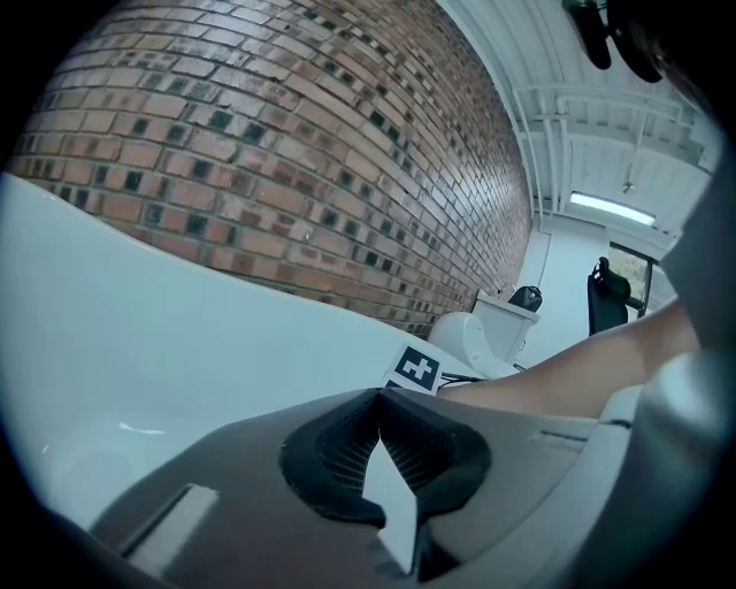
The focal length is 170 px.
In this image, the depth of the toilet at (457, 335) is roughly 71 cm.
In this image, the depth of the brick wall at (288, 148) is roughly 31 cm.
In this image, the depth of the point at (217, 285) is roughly 30 cm.
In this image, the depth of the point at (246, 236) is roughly 34 cm.
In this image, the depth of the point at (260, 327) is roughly 36 cm.
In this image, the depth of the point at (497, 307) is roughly 115 cm.
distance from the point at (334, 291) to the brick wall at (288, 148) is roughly 41 cm
